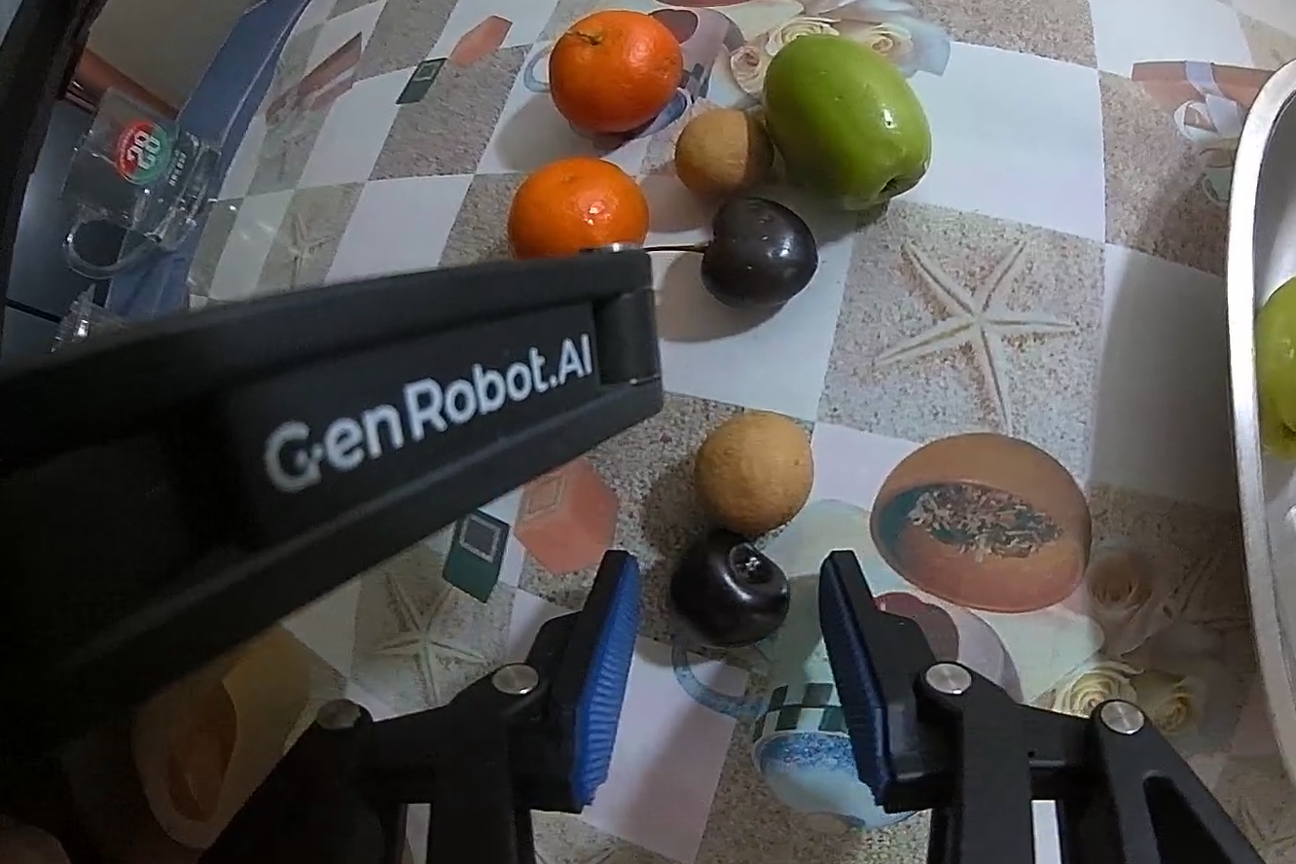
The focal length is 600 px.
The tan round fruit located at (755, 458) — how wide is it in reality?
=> roughly 0.024 metres
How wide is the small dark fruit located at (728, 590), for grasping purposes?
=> roughly 0.025 metres
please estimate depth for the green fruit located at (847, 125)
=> roughly 0.115 metres
